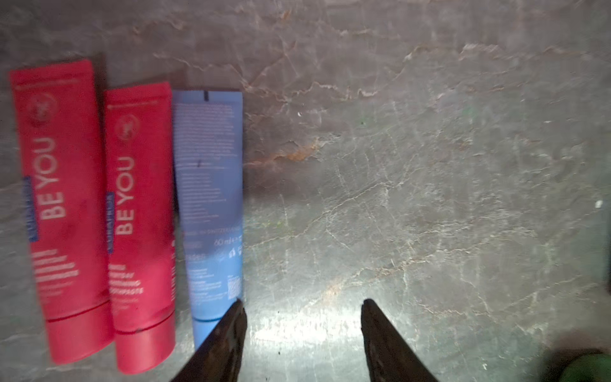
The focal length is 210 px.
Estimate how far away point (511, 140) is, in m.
0.184
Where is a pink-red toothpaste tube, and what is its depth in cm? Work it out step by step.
Pixel: (54, 93)
Edge pixels: (51, 65), (83, 358)
Size in the image = √((83 - 51)² + (358 - 65)²) = 295 px
True size ≈ 15.2 cm
Depth = focal length · true size / size in the image = 210 · 15.2 / 295 = 10.8 cm
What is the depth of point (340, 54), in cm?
15.5
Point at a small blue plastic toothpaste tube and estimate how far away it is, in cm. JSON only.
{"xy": [207, 112], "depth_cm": 13.5}
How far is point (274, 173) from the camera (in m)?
0.152
